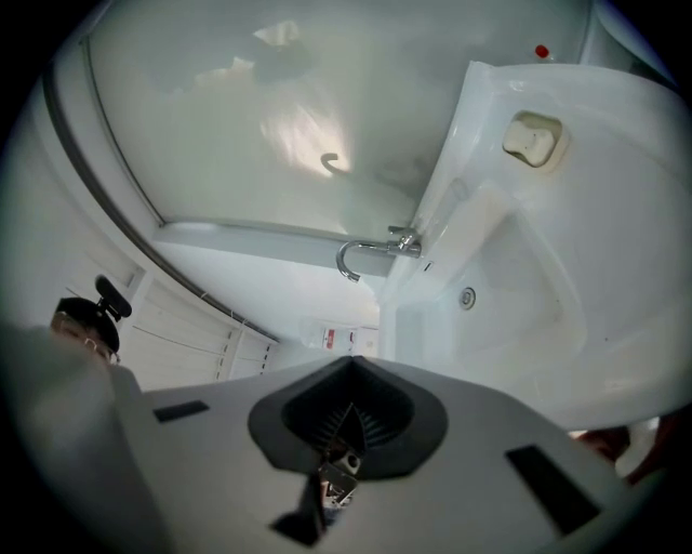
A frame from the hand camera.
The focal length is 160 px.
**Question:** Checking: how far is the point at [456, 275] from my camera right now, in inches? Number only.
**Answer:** 17.7

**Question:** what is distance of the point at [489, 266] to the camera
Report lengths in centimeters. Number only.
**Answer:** 34.1

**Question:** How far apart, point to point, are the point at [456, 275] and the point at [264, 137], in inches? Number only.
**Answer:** 30.7

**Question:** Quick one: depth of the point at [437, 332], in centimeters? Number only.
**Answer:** 53.9

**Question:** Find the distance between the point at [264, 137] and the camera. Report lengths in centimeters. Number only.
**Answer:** 42.6

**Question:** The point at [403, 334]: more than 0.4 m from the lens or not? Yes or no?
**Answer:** yes

